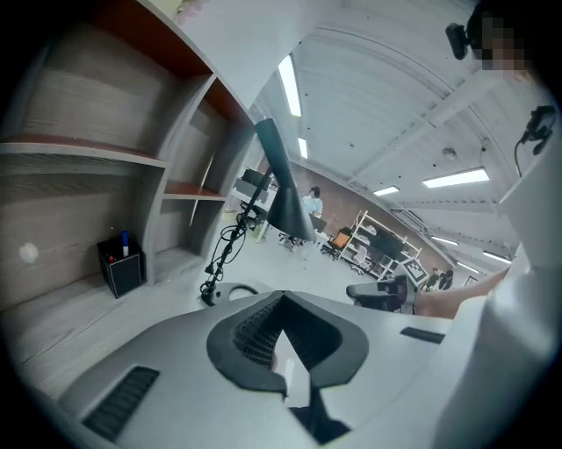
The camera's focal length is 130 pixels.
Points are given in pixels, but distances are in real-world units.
direct distance the spot at <354, 226>–the spot at <389, 161>: 246 centimetres
the spot at <277, 282> distance from lens: 174 centimetres
shallower of the spot at <389, 161> and the spot at <159, 217>: The spot at <159, 217>
measured depth of the spot at <354, 226>: 423 centimetres
the spot at <352, 170> distance to camera: 366 centimetres
the spot at <159, 217> distance from the spot at <352, 170>: 457 centimetres
the spot at <284, 169> camera range: 29 centimetres
